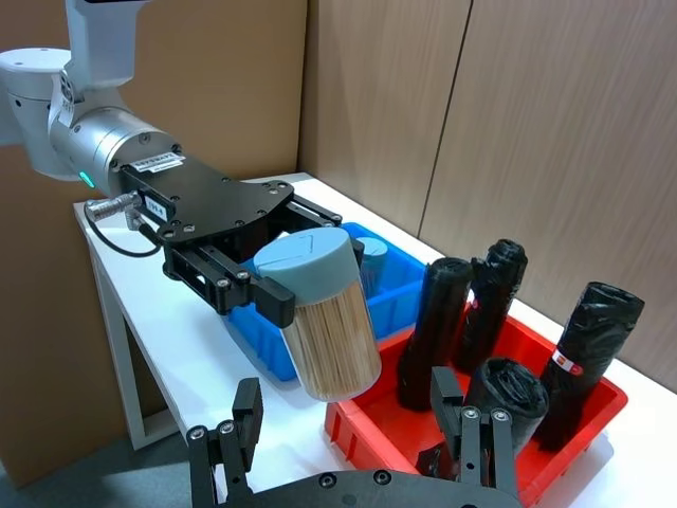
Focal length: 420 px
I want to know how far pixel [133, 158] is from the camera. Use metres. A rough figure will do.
Depth: 0.26 metres.
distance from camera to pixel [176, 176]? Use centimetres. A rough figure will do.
25 centimetres, roughly.
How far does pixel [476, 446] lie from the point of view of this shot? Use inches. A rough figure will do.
Depth: 5 inches.
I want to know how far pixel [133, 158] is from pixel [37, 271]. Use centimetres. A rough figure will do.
It comes to 62 centimetres.
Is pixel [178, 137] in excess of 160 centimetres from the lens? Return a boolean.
False
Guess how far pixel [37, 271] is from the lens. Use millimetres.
Roughly 724 millimetres.
